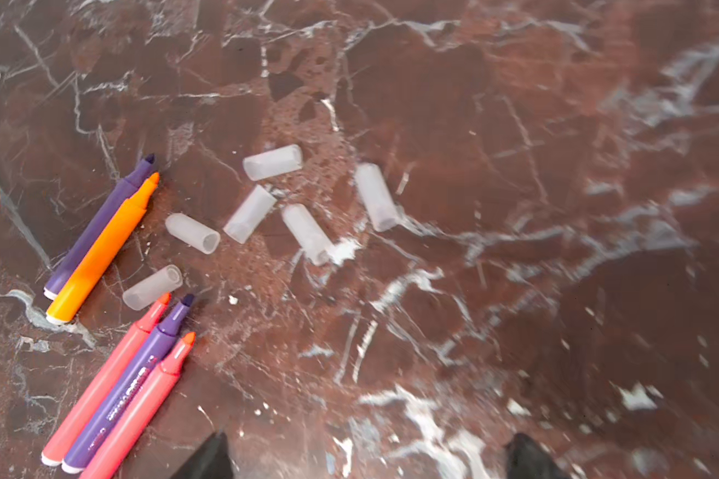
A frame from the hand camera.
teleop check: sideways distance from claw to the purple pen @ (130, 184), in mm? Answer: Left by 171 millimetres
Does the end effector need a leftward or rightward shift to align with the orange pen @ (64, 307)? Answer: Left
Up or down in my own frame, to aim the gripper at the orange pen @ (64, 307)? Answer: Down
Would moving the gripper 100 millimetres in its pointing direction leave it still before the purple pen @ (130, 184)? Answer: Yes
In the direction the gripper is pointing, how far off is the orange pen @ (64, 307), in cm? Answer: Around 15.7 centimetres
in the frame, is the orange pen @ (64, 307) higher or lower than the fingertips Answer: Higher
